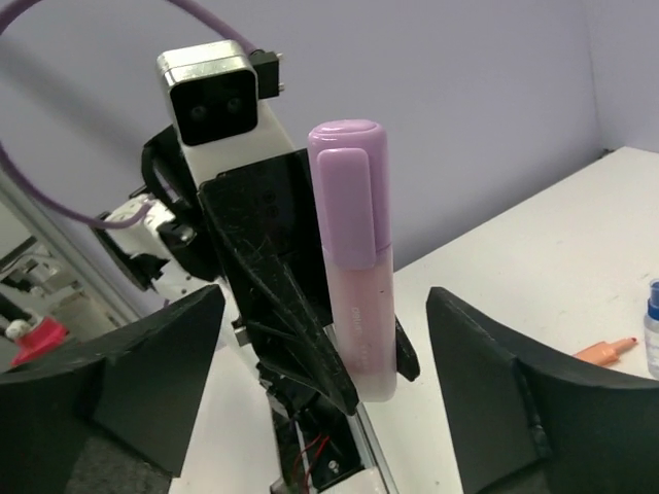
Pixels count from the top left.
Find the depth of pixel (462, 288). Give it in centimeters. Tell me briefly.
It's roughly 68.9 cm from the lens.
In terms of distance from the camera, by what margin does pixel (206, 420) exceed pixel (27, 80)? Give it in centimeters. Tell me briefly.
I'd say 12.2 cm.
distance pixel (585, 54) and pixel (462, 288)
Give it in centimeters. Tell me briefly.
It comes to 53.2 cm.
